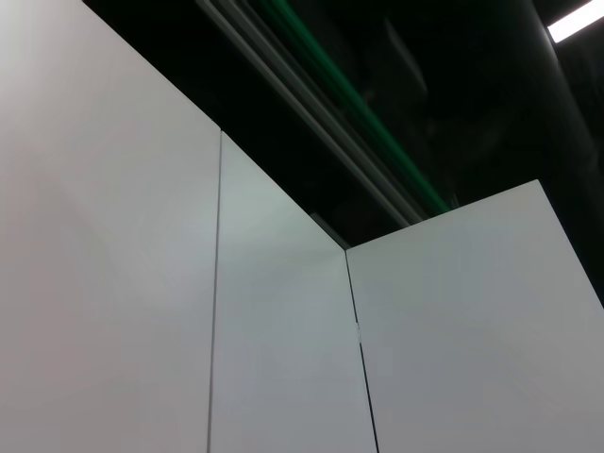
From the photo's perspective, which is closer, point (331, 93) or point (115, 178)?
point (115, 178)

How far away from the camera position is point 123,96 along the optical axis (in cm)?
80.6

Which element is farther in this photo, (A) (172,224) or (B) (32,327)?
(A) (172,224)

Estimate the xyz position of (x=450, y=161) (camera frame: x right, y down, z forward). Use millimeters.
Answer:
(982, -428, 3660)

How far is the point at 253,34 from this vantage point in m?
2.626

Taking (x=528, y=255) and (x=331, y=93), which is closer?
(x=528, y=255)

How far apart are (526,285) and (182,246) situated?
0.625m

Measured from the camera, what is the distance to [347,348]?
3.520ft

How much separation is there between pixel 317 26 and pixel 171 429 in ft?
8.216

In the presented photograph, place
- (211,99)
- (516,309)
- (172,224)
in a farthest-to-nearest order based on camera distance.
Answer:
(211,99), (516,309), (172,224)

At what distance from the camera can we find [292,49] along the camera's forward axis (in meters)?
2.791

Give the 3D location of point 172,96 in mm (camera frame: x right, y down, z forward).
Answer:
(-200, -215, 933)

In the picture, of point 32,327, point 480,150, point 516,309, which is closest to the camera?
point 32,327

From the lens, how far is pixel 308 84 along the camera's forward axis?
290.5 centimetres

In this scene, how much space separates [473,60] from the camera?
3.060 metres

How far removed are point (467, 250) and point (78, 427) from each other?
0.854 metres

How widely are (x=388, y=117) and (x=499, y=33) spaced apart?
700 mm

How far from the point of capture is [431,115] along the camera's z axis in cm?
333.8

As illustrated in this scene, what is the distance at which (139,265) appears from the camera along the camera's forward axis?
0.659m

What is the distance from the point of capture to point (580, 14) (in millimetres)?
2937

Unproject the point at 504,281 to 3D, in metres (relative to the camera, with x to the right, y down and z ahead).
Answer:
(0.381, 0.096, 1.056)

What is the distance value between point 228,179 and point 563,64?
283.8cm

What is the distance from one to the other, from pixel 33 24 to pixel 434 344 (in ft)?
2.646
